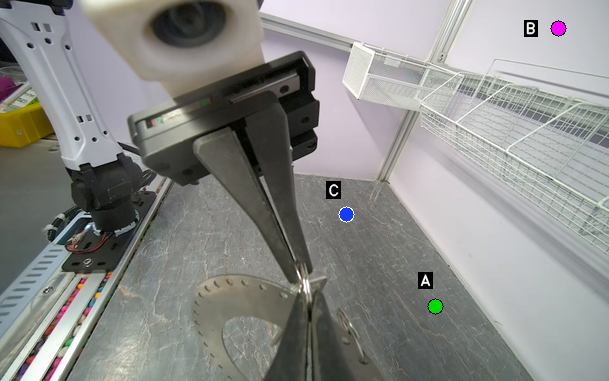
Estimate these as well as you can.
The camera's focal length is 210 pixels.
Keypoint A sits 446 millimetres from the camera.
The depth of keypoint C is 622 millimetres.
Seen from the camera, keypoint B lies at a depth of 398 millimetres.
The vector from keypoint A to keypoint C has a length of 281 millimetres.
